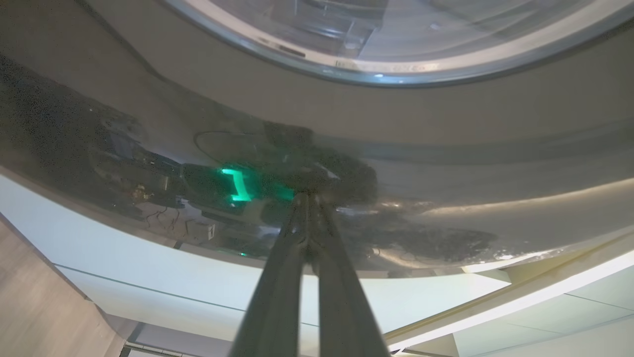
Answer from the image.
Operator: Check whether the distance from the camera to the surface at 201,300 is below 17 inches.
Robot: No
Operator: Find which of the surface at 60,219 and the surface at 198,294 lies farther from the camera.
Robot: The surface at 198,294
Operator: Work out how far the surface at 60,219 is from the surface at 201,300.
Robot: Around 13.0 inches
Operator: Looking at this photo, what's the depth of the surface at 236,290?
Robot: Around 19.4 inches
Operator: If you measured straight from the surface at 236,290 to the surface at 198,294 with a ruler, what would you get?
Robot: Around 4.8 inches
